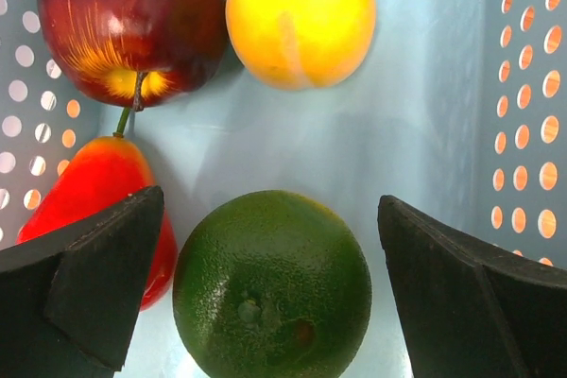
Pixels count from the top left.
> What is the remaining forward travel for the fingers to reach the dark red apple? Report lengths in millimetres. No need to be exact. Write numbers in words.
Thirty-four millimetres
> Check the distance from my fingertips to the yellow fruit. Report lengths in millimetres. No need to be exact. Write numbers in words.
Seventy-three millimetres
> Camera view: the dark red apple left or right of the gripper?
Left
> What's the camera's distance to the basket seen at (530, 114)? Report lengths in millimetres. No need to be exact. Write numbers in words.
One hundred twenty-six millimetres
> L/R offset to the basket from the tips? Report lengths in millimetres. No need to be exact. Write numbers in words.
Ninety millimetres right
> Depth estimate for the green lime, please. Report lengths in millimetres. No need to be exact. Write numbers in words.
One hundred fourteen millimetres
